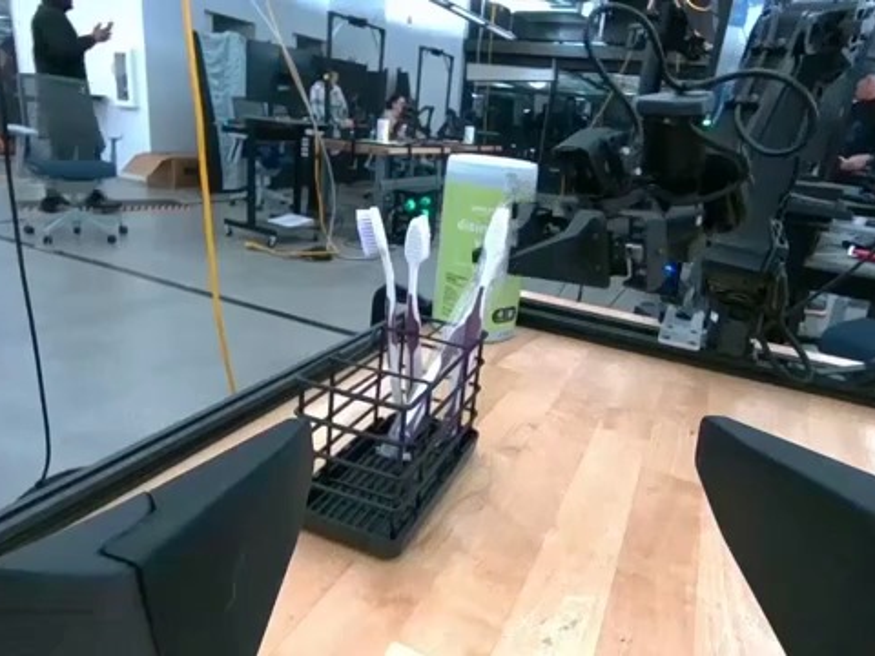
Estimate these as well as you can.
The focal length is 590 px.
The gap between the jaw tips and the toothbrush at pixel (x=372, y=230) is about 29.3 cm.
